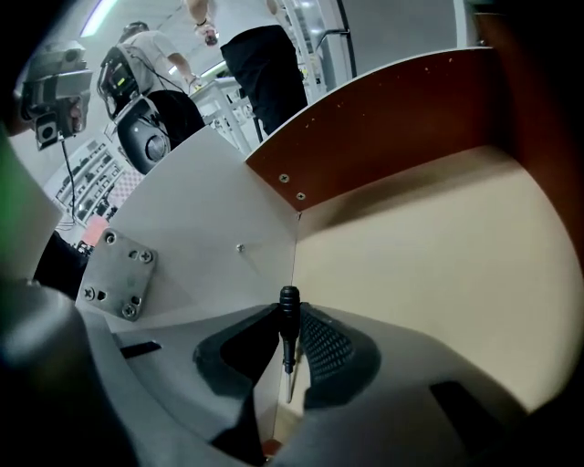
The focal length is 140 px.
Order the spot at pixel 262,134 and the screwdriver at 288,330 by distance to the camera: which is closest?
The screwdriver at 288,330.
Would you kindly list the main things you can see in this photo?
I can see gripper jaws, a small dark-handled tool, a metal plate with screws, a reddish-brown panel, a pale surface and people in the background.
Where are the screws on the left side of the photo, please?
Several of the screws are in a metal plate that is on a light grey panel.
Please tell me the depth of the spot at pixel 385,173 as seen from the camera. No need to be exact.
12 cm.
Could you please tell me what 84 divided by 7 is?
84 divided by 7 is 12.
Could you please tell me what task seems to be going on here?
Gripping a small tool.
